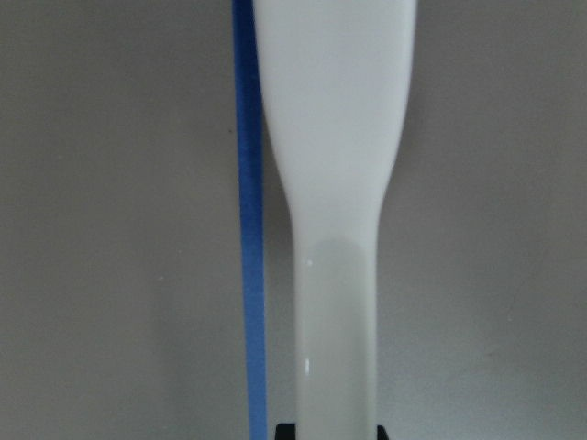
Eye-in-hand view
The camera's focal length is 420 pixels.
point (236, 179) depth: 18.0 centimeters.
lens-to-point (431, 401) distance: 23.7 centimeters.
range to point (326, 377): 13.7 centimeters.
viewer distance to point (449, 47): 15.9 centimeters.
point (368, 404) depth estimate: 14.1 centimeters.
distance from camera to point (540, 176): 18.1 centimeters.
